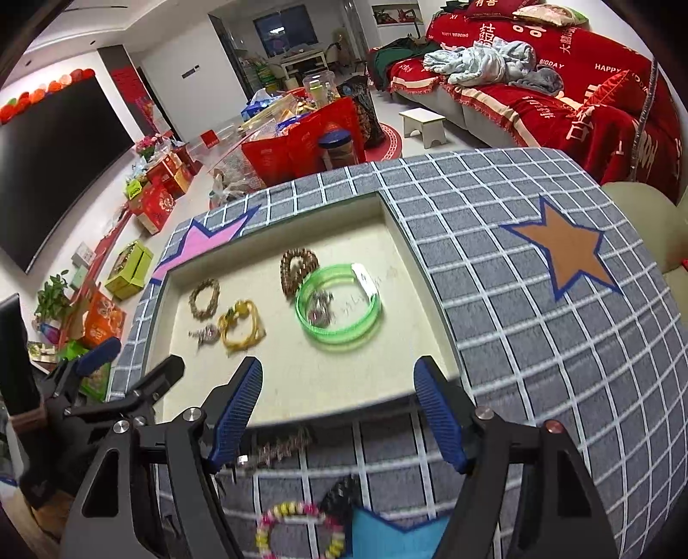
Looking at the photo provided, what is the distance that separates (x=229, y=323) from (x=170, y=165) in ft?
8.184

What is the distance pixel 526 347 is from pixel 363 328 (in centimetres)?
13.7

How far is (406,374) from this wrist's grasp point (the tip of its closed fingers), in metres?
0.081

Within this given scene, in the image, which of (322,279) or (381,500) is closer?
(381,500)

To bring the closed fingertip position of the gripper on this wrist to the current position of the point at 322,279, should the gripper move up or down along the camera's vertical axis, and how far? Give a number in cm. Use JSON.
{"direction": "up", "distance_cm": 5.0}

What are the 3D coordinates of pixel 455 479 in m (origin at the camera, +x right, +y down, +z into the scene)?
(0.080, 0.125, 0.134)

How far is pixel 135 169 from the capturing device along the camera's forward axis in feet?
6.189

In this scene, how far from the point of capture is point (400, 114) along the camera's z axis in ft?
4.533

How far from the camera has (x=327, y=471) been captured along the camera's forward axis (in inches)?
6.30

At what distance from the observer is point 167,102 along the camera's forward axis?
2.813 metres

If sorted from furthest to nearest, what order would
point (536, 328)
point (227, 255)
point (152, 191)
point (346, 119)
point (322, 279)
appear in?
1. point (152, 191)
2. point (346, 119)
3. point (227, 255)
4. point (322, 279)
5. point (536, 328)

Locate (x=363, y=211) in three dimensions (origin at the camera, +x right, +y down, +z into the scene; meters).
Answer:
(0.030, -0.092, 0.283)

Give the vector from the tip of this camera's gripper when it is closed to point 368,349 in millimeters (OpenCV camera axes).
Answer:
(24, 8, 78)

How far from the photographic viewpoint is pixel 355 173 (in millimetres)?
362

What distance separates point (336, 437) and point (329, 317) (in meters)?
0.102

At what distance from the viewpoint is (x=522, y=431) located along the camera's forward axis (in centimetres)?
6.4

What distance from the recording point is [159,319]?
0.267 meters

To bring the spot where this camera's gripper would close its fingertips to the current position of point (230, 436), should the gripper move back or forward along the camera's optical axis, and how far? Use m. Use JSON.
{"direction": "back", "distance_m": 0.054}

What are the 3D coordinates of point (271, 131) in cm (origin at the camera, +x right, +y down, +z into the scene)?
(-19.9, -49.6, 68.0)

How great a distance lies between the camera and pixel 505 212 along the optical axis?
25.1 centimetres

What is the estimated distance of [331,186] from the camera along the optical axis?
0.362m

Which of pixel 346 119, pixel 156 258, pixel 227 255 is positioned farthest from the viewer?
pixel 156 258

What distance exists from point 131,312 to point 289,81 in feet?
15.539

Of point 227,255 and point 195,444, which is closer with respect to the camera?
point 195,444

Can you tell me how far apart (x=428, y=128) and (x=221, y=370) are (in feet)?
5.376

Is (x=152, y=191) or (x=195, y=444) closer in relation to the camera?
(x=195, y=444)

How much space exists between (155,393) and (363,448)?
0.145 meters
